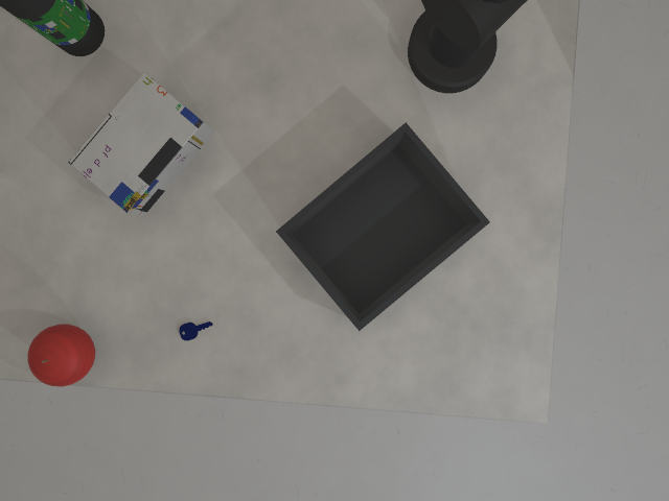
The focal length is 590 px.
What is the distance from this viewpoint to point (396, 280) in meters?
0.703

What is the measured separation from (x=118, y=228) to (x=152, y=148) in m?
0.119

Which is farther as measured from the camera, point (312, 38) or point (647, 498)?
point (647, 498)

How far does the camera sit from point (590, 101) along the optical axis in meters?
1.305

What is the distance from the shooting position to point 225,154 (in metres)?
0.712

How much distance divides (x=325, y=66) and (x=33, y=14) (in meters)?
0.312

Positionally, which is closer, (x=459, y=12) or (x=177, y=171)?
(x=459, y=12)

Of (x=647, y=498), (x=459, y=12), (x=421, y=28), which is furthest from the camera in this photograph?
(x=647, y=498)

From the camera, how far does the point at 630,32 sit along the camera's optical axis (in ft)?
4.275

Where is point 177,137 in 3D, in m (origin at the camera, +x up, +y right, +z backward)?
(0.125, -0.174, -0.657)

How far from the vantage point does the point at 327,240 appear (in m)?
0.705

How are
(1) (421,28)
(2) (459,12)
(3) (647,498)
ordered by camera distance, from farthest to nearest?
(3) (647,498) → (1) (421,28) → (2) (459,12)

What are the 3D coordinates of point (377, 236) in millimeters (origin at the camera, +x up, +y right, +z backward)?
(17, 51, -704)

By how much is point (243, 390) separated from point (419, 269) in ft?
0.846

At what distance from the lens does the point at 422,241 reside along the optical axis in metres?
0.702

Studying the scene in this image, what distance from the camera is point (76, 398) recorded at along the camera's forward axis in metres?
1.335

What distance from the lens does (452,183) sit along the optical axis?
0.624 metres

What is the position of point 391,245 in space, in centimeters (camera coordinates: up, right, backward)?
(0.6, 6.7, -70.3)

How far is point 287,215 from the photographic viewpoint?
2.328 ft

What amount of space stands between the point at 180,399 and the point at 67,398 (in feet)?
0.839

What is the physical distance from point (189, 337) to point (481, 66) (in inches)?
18.18

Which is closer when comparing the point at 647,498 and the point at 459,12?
the point at 459,12

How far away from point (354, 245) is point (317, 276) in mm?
93
